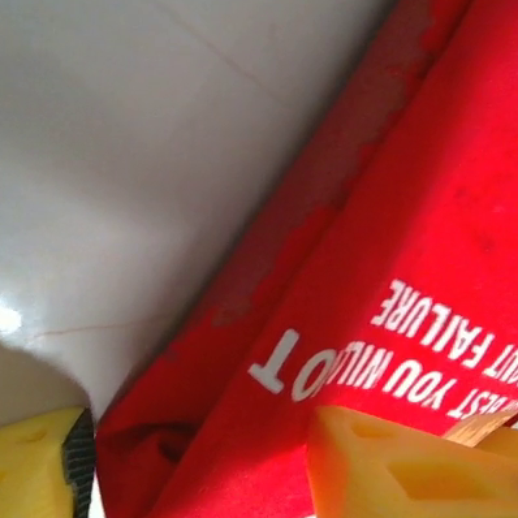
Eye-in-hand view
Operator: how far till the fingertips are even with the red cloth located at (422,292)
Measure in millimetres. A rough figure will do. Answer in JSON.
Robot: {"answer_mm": 19}
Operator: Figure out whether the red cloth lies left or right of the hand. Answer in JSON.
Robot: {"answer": "right"}
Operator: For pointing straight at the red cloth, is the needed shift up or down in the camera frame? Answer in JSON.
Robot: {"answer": "up"}
